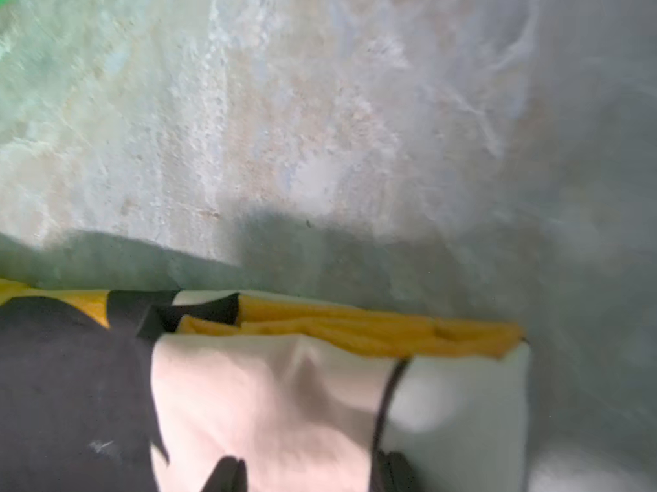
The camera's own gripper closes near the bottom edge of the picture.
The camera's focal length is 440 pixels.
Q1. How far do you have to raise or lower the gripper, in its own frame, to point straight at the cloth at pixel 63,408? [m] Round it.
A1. Down: 0.03 m.

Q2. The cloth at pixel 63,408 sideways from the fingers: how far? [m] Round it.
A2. Left: 0.08 m.

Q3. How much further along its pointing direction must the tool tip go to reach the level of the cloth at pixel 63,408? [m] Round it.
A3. Roughly 0.05 m.

